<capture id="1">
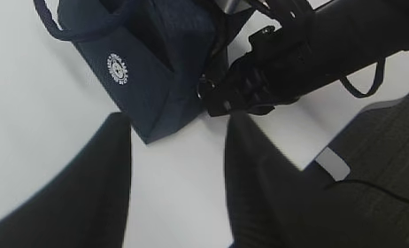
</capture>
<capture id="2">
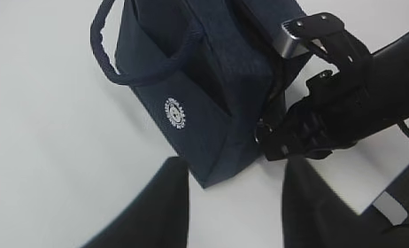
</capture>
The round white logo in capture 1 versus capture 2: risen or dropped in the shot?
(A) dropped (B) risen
(B)
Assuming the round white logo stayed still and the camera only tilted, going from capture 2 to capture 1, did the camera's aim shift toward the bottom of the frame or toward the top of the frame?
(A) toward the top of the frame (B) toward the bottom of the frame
(B)
